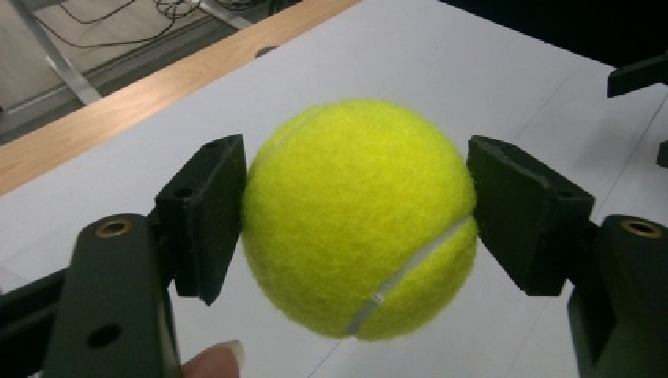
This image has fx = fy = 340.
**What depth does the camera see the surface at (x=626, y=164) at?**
12.9 inches

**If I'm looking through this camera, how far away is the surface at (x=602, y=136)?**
13.8 inches

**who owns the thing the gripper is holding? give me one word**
unknown

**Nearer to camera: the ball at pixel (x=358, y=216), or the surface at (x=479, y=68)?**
the ball at pixel (x=358, y=216)

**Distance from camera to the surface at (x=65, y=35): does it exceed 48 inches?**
yep

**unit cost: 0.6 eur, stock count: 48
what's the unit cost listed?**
0.6 eur

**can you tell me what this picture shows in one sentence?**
a yellow-green tennis ball is held between two black gripper fingers above a white surface, with a fingertip showing at the bottom.

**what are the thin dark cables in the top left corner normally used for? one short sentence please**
cables like that are normally used to carry power or data.

